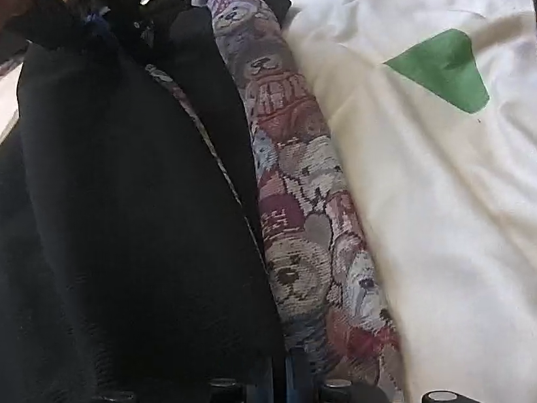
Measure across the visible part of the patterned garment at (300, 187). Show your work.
True size ~ 3.8 cm
Endpoints: (259, 201), (343, 173)
Size in pixels = sqrt((343 - 259)**2 + (201 - 173)**2) = 89 px
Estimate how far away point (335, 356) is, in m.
0.16
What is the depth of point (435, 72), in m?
0.21
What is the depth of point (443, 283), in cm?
15.4
